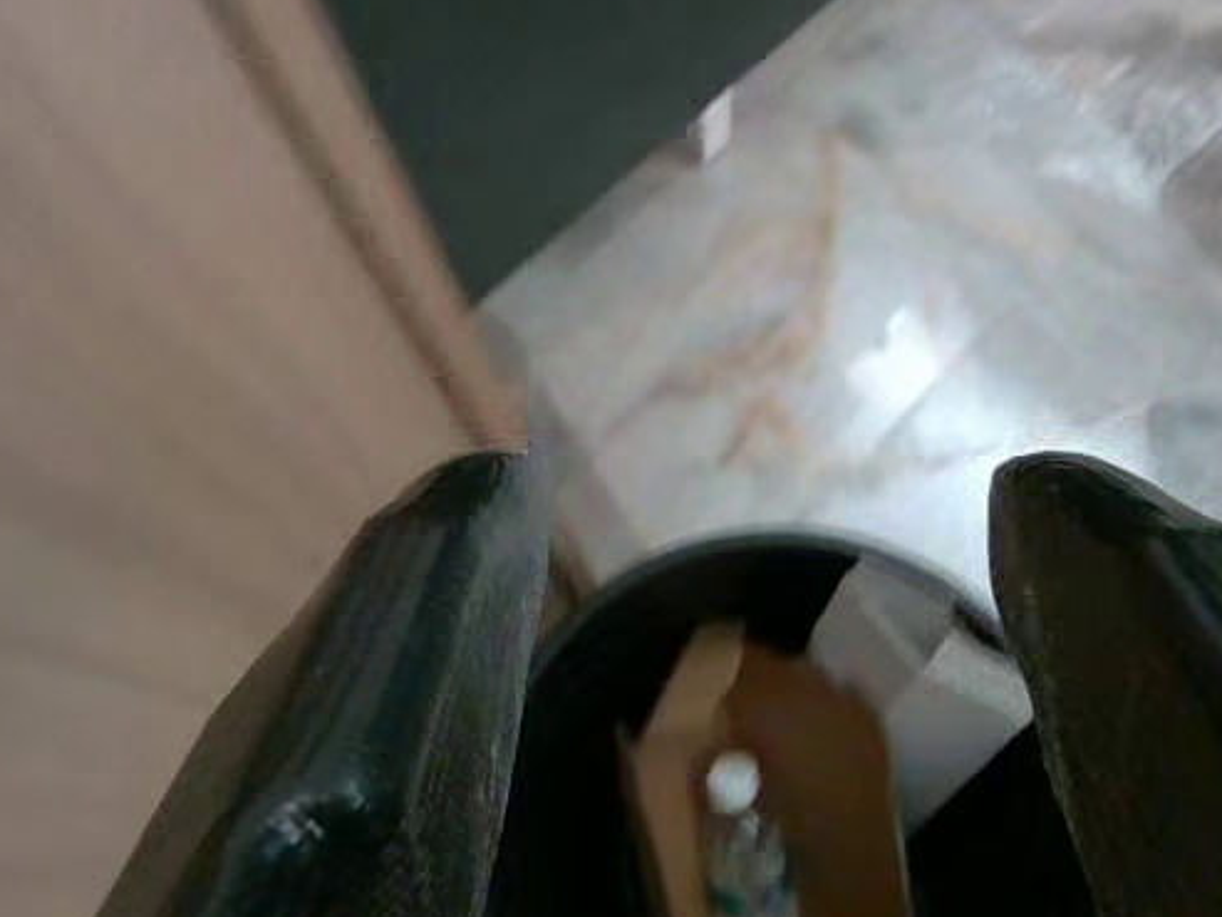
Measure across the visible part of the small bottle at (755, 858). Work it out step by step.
True size ≈ 5.0 cm
Edge pixels: (707, 866), (785, 854)
Apparent size = √((785 - 707)² + (866 - 854)²) = 79 px
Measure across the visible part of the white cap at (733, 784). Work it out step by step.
True size ≈ 3.5 cm
Edge pixels: (733, 752), (733, 814)
Apparent size = 814 - 752 = 62 px
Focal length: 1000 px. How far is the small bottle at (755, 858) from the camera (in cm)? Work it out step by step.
Distance from the camera = focal length × true size / apparent size = 1000 × 5.0 / 79 = 63.3 cm
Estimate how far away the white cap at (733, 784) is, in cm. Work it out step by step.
Distance from the camera = focal length × true size / apparent size = 1000 × 3.5 / 62 = 56.5 cm
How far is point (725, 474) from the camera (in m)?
0.850
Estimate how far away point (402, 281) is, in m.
0.274
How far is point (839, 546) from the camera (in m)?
0.511
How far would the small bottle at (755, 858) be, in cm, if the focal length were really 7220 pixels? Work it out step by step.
Distance from the camera = focal length × true size / apparent size = 7220 × 5.0 / 79 = 457.0 cm
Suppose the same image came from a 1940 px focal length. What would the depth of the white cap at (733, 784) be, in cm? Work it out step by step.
Distance from the camera = focal length × true size / apparent size = 1940 × 3.5 / 62 = 109.5 cm
